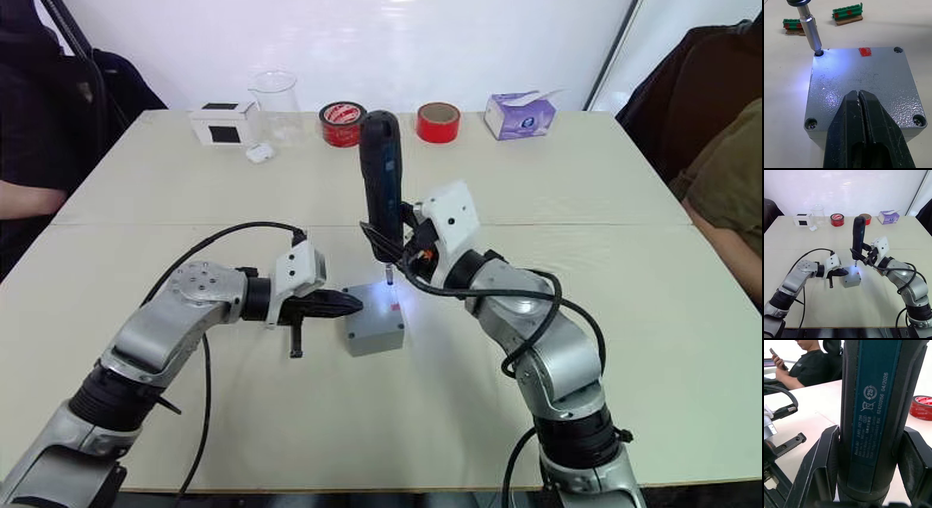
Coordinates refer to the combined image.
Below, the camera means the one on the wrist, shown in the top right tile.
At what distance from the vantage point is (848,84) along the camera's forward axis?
10.8 centimetres

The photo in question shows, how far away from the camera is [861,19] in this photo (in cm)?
23.5

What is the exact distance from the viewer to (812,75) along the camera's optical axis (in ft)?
0.372

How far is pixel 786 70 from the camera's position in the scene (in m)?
0.181

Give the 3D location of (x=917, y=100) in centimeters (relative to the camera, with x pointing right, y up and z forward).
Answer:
(4.5, -1.0, 10.1)

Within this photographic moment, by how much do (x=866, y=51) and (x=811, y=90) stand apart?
0.181ft

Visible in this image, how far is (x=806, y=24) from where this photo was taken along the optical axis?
93 mm

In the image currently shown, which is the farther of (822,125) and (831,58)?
(831,58)

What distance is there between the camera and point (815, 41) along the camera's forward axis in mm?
109

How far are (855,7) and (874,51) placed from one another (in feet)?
0.425

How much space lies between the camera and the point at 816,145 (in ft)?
0.424

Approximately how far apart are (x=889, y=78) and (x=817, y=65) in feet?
0.180

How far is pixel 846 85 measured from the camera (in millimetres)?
107

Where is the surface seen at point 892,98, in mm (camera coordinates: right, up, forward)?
(29, -9, 100)

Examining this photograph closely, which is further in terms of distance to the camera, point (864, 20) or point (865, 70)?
point (864, 20)

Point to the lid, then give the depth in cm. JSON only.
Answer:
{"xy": [873, 79], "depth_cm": 11.0}

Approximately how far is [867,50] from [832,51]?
29mm

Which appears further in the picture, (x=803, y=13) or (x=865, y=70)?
(x=865, y=70)
